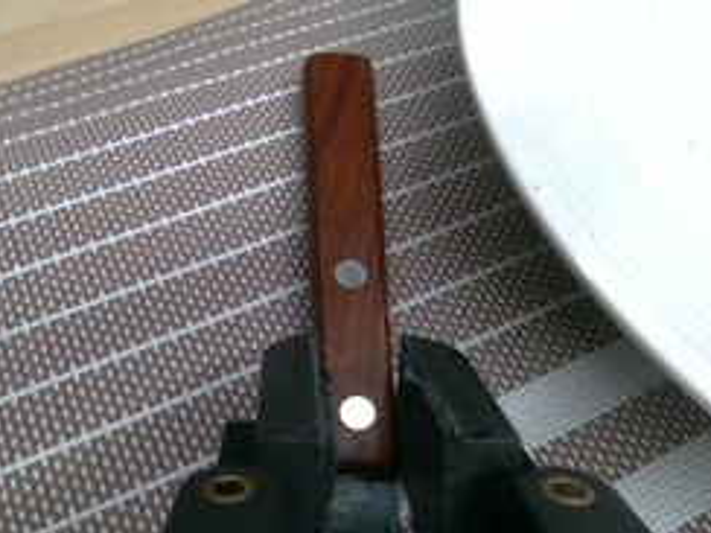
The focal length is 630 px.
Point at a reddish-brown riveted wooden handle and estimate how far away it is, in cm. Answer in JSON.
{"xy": [342, 144], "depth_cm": 11.7}
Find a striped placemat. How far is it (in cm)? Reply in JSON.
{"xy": [21, 243], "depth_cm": 12.6}
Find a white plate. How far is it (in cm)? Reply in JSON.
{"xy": [703, 123], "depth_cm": 14.1}
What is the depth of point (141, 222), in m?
0.130
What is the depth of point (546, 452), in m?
0.112
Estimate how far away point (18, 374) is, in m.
0.114
